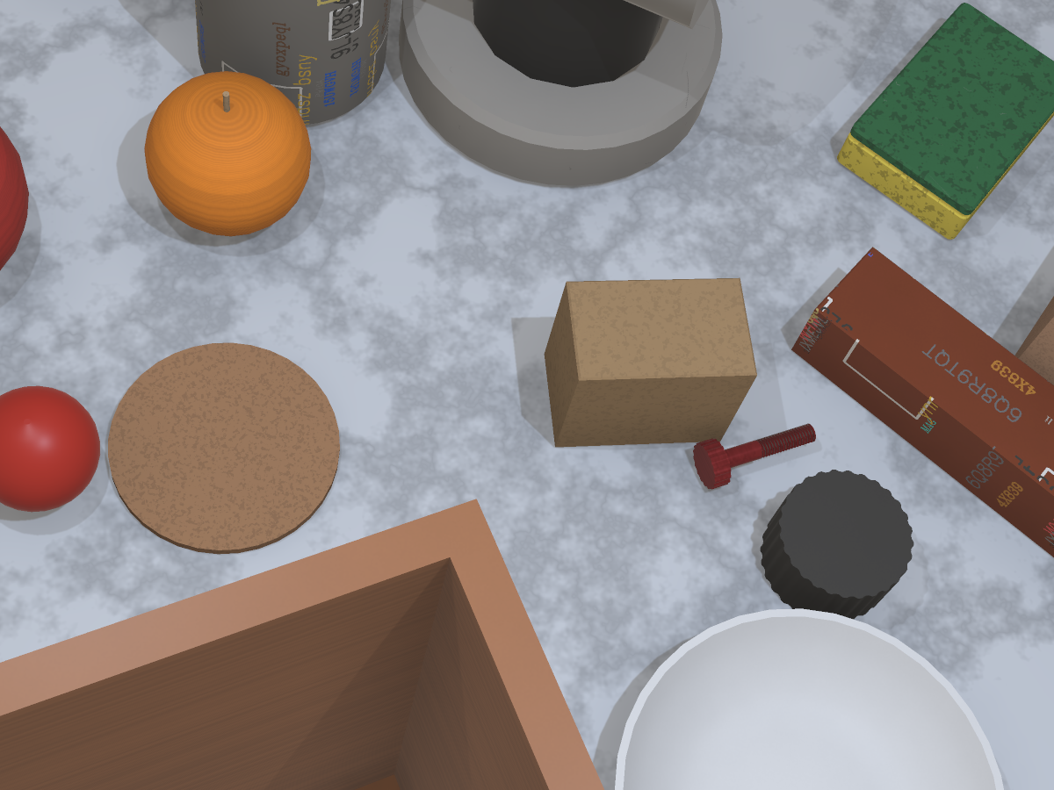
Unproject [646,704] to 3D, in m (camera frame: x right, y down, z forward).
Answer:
(0.043, 0.111, 0.609)

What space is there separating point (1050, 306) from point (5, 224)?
423 millimetres

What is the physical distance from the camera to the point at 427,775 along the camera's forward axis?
0.543m

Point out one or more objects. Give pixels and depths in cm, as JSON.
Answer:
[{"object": "cap", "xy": [836, 544], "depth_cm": 64.3}, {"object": "box", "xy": [648, 361], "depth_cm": 63.1}]

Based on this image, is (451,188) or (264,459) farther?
(451,188)

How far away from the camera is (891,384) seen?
0.679 m

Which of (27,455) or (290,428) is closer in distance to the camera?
(27,455)

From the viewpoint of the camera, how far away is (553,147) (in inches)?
27.72

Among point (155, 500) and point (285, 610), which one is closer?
point (285, 610)

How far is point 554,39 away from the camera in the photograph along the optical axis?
0.689m

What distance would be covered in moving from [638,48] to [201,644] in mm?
394

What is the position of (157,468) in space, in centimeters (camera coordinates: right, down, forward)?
(-14.1, 2.8, 64.6)

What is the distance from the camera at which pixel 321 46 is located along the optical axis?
2.223 ft

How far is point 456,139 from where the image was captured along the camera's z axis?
2.379 feet

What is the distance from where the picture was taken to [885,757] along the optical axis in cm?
63.2

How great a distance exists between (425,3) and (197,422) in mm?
208

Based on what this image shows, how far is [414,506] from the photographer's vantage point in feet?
2.158

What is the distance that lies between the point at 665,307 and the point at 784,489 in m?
0.097
